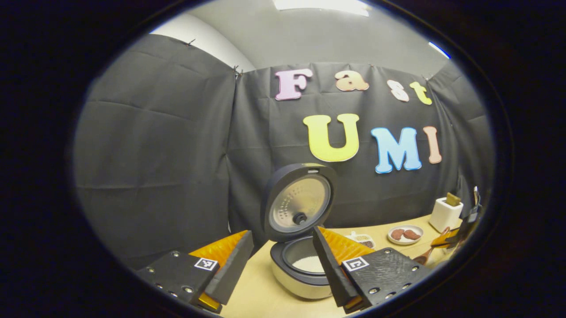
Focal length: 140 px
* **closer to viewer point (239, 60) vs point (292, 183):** point (292, 183)
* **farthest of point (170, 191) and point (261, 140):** point (261, 140)
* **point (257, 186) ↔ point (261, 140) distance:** 344 millimeters
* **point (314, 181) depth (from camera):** 385 millimeters
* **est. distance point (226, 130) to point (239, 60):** 2187 millimeters
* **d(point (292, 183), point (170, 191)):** 630 millimeters
